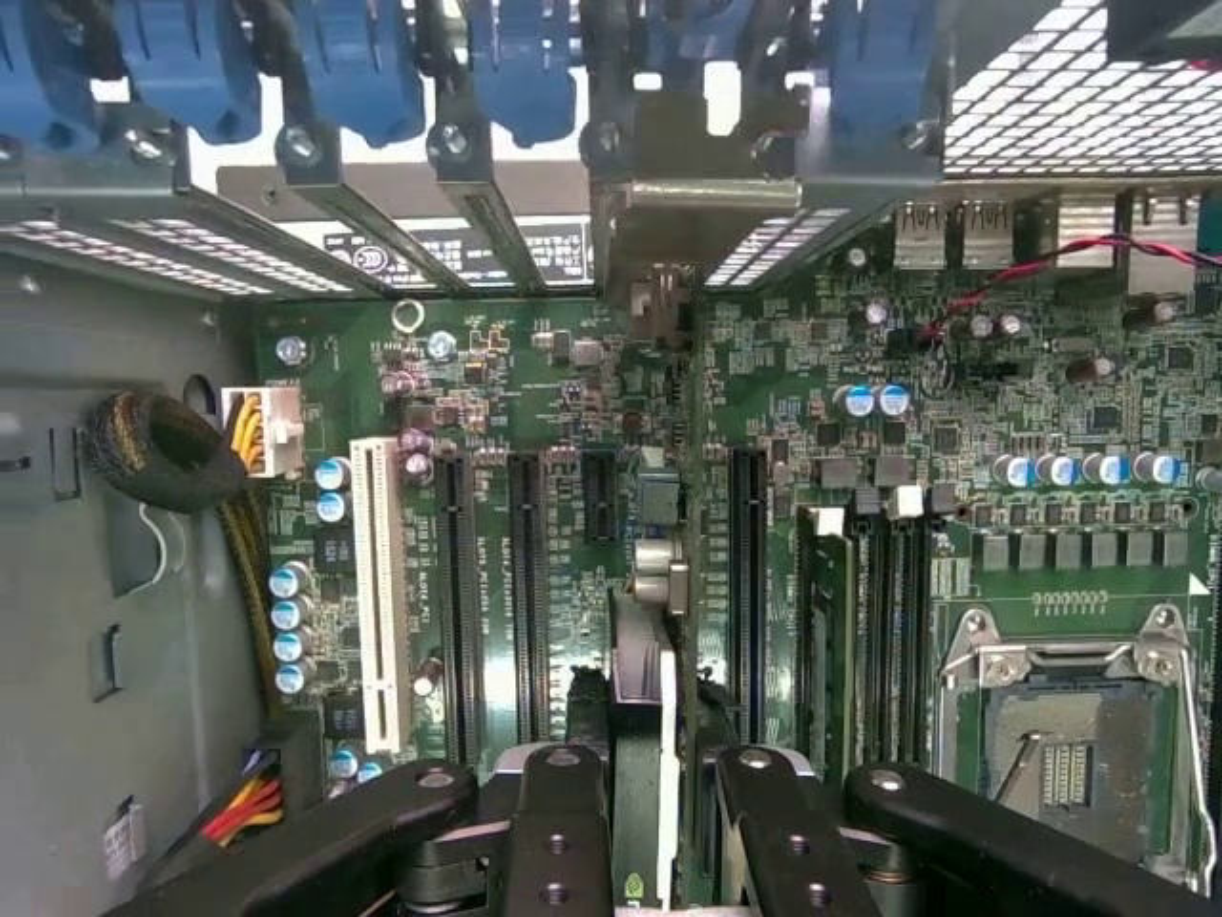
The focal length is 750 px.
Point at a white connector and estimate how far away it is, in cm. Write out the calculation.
Pixel: (281, 430)
Endpoints: (262, 386), (262, 478)
Size in the image = 478 - 386 = 92 px
Real size ≈ 2.3 cm
Depth = focal length · real size / size in the image = 750 · 2.3 / 92 = 18.7 cm
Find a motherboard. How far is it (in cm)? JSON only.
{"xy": [898, 545], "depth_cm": 21.1}
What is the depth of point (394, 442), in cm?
20.4
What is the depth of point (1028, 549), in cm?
20.9
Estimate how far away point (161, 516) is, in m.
0.169
